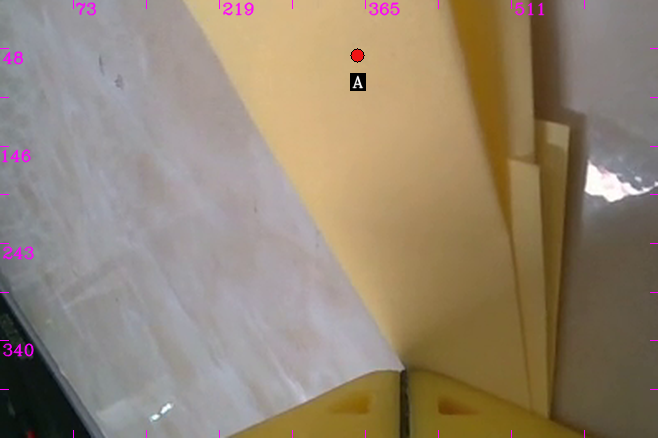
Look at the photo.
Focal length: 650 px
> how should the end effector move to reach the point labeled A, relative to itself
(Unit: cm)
left 0.6 centimetres, then up 5.1 centimetres, then forward 0.2 centimetres
